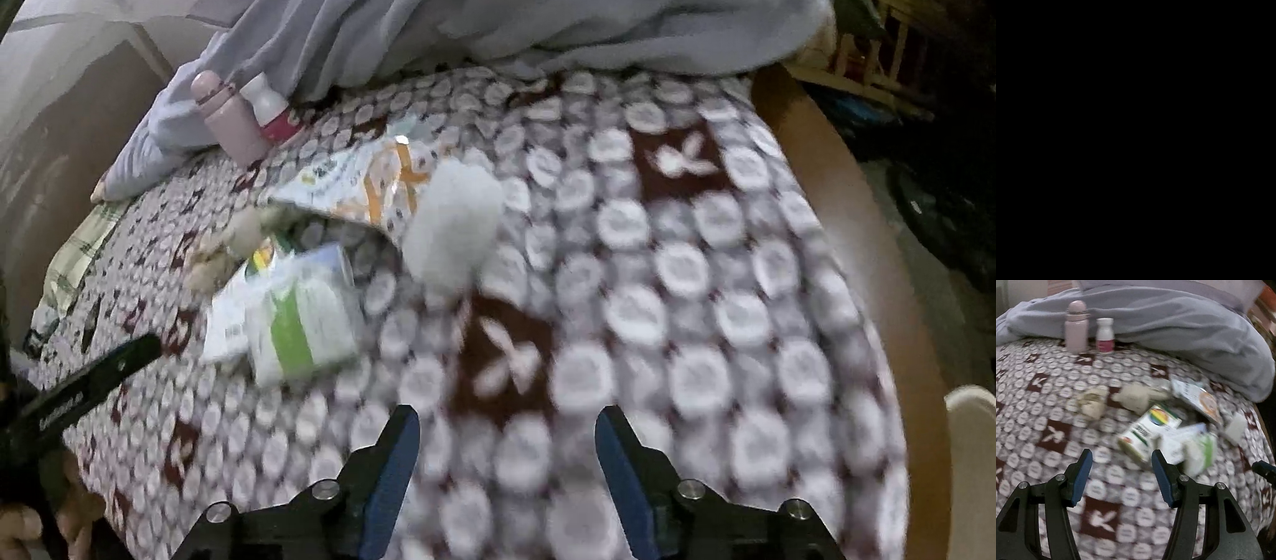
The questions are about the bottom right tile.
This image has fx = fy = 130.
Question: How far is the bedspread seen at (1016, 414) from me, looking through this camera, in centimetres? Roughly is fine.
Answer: 19 cm

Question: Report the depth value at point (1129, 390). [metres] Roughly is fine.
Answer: 0.22 m

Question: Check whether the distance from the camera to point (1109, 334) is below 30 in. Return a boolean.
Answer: true

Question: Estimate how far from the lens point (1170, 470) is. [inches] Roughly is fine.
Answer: 3 in

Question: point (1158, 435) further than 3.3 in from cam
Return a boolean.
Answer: true

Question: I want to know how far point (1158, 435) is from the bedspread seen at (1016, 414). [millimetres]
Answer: 271 mm

